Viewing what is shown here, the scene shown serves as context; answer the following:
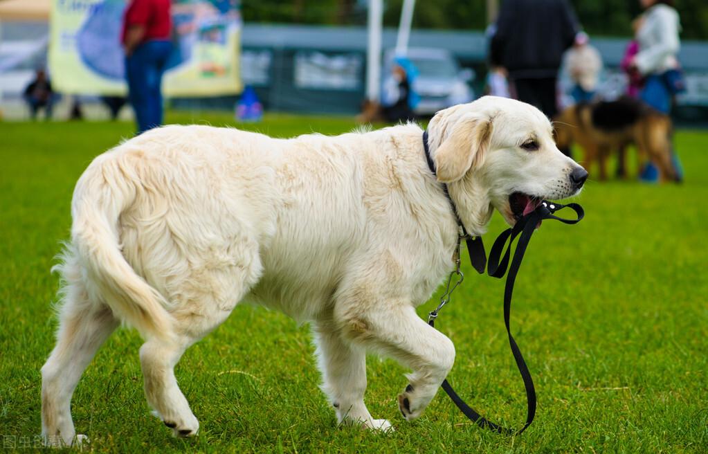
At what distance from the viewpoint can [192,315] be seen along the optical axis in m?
2.87

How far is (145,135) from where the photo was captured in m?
3.13

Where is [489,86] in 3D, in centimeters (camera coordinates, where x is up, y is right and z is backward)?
(437, 421, -2534)

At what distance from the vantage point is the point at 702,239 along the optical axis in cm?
848

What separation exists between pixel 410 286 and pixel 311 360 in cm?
138

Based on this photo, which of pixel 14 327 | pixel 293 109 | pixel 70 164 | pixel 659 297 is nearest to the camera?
pixel 14 327

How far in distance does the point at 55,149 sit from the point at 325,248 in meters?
12.6

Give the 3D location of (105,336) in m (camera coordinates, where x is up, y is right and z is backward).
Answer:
(-0.42, -0.94, -3.10)

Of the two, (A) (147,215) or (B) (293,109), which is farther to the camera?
(B) (293,109)

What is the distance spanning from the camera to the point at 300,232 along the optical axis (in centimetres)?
315

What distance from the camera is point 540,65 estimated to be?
34.7ft

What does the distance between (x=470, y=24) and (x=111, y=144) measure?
42.6 meters

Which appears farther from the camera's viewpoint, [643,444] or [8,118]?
[8,118]

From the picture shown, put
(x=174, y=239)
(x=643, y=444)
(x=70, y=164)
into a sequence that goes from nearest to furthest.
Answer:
(x=174, y=239), (x=643, y=444), (x=70, y=164)

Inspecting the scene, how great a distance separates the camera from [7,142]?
51.3 feet

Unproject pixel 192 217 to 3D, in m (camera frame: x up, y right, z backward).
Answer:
(0.03, -0.57, -2.90)

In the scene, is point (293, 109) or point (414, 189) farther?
point (293, 109)

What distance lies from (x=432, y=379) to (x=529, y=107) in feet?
4.07

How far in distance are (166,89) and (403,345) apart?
20.0m

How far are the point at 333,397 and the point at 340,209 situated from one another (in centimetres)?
90

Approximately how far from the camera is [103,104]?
29.3 meters

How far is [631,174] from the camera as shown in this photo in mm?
15953

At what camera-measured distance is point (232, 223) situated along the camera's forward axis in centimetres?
294
